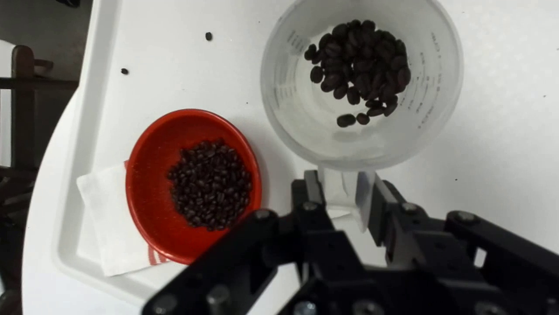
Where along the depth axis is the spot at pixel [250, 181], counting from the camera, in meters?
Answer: About 0.354 meters from the camera.
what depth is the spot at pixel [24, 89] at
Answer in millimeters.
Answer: 891 millimeters or so.
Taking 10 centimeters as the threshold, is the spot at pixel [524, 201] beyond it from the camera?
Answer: Yes
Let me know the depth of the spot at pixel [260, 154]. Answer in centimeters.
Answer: The camera is 37.0 centimeters from the spot at pixel [260, 154].
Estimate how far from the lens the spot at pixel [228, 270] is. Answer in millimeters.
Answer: Roughly 94 millimeters from the viewpoint.
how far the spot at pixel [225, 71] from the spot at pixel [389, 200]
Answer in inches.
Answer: That's roughly 11.9 inches.
